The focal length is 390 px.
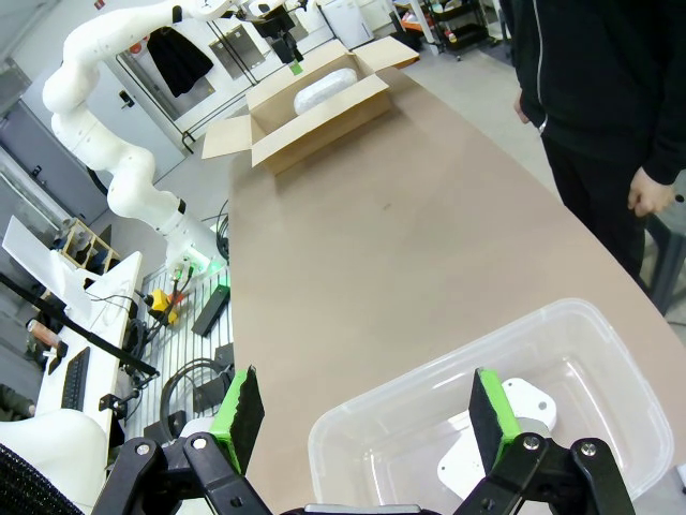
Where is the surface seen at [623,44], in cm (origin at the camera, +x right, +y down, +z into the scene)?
(40.6, -32.2, 39.0)

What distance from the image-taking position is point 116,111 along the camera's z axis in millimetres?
3195

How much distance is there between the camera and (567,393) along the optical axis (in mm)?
377

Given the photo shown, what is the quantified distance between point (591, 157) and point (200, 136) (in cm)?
398.2

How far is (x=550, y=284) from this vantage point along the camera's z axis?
1.522 feet

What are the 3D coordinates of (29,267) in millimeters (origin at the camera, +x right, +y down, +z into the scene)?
(-1004, 5, 952)

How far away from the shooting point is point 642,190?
1.777 ft

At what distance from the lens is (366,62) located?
2.964 feet

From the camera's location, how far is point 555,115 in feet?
1.89

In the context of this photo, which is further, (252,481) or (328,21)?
(328,21)

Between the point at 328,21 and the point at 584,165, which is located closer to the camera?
the point at 584,165

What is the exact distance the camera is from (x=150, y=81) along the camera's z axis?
10.597 ft

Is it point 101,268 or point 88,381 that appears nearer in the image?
point 88,381

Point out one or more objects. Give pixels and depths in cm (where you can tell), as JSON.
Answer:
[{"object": "unwrapped clock", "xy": [461, 466], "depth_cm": 34.5}, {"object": "bench", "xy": [354, 247], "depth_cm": 67.8}, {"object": "clear tub", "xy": [429, 387]}]

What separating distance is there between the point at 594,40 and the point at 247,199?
0.84 metres

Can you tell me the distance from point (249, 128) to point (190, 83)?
2.93m

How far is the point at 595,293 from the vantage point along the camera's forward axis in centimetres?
42.3

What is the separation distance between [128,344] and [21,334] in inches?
82.76
